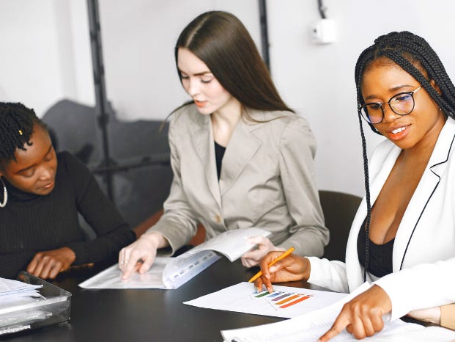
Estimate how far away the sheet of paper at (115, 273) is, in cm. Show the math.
Opposite edges: (78, 285), (164, 285)
Actual size ≈ 23.9 cm
Size in pixels = 164 - 78 = 86 px
Focal length ≈ 690 px
Distance from the camera = focal length * actual size / size in pixels = 690 * 23.9 / 86 = 191.8 cm
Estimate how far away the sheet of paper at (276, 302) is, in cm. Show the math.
Opposite edges: (184, 303), (347, 295)
Actual size ≈ 38.3 cm
Size in pixels = sqrt((347 - 184)^2 + (303 - 295)^2) = 163 px
Distance from the camera = focal length * actual size / size in pixels = 690 * 38.3 / 163 = 162.1 cm
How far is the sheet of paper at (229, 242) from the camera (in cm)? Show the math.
Opposite edges: (177, 257), (270, 232)
Actual size ≈ 26.6 cm
Size in pixels = sqrt((270 - 177)^2 + (257 - 232)^2) = 96 px
Distance from the camera = focal length * actual size / size in pixels = 690 * 26.6 / 96 = 191.2 cm
